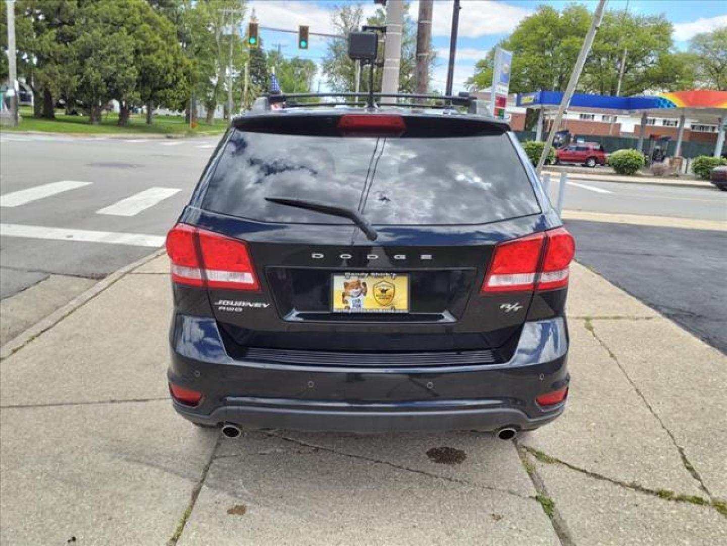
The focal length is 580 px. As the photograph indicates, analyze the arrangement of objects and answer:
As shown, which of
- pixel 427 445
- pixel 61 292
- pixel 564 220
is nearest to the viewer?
pixel 427 445

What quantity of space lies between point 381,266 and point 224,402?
90cm

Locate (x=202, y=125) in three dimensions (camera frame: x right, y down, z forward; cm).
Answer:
(-1676, -1535, 6056)

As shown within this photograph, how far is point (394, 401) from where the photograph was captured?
2.46 m

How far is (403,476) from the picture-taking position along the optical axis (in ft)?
9.77

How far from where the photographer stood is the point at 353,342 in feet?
8.18

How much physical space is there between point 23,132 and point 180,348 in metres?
28.1

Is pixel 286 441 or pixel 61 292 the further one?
pixel 61 292

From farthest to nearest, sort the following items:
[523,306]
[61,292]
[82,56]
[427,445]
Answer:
[82,56] > [61,292] > [427,445] > [523,306]

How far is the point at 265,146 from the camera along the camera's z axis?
2.69m

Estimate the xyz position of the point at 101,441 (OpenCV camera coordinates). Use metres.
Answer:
(-1.47, 0.95, 3.27)

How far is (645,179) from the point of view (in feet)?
86.0

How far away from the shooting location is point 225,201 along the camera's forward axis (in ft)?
8.36

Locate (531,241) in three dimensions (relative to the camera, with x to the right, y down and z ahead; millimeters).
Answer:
(718, -135, 2484)

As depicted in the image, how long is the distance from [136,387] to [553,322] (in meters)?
2.76

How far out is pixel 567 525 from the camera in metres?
2.66

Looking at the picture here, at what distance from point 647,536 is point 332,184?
6.85ft

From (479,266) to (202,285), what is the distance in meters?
1.18

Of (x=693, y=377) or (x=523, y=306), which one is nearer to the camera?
(x=523, y=306)

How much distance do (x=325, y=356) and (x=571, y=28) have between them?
60.2 metres

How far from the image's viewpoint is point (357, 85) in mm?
14562

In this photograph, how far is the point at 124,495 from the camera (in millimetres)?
2822

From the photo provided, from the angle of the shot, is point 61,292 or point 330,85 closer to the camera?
point 61,292
